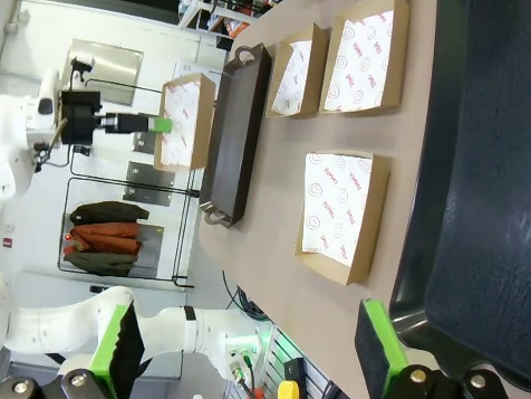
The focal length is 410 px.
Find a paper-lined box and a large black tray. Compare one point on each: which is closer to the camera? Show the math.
Paper-lined box: pixel (186, 96), depth ≈ 61.5 cm
Large black tray: pixel (494, 288), depth ≈ 26.8 cm
Compare the depths: 26.8 < 61.5
Closer: large black tray
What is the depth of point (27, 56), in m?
3.642
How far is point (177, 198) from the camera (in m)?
4.343
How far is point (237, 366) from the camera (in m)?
0.937
